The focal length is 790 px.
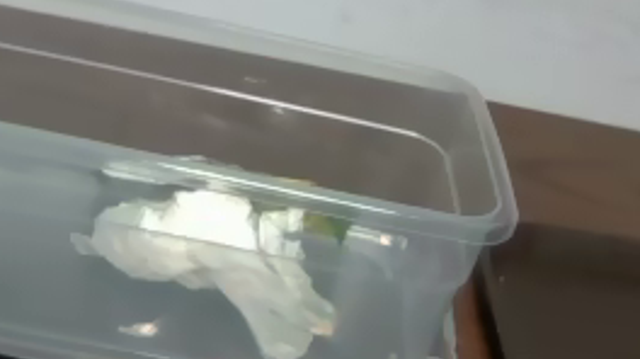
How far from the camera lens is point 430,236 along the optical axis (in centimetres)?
27.6

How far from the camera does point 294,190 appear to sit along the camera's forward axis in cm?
27.0

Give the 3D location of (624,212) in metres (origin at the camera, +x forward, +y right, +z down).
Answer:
(0.518, 0.199, 0.022)

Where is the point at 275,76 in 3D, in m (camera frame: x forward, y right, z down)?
(0.381, -0.022, -0.050)

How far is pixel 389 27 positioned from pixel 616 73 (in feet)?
0.612

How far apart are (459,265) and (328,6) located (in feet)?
1.167

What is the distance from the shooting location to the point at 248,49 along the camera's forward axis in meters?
0.377

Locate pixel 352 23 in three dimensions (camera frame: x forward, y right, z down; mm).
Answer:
(606, 25, -120)

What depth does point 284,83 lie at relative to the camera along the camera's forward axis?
38.2cm

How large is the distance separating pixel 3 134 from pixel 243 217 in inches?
3.35

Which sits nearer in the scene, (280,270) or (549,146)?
(280,270)

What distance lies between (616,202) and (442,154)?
209 millimetres

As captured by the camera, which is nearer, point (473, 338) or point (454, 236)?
point (454, 236)

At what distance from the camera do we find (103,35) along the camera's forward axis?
37.5 centimetres

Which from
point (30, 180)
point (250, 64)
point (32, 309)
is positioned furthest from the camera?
point (250, 64)

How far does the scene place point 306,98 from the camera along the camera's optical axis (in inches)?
15.12

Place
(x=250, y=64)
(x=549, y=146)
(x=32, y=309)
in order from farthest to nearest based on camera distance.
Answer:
(x=549, y=146), (x=250, y=64), (x=32, y=309)

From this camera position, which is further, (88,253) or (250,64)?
(250,64)

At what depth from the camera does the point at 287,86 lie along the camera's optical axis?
38.2cm

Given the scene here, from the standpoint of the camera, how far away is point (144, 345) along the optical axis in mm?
315

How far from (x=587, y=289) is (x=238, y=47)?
22.9 centimetres

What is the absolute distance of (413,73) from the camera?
377 mm

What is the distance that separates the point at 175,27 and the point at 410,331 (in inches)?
7.09
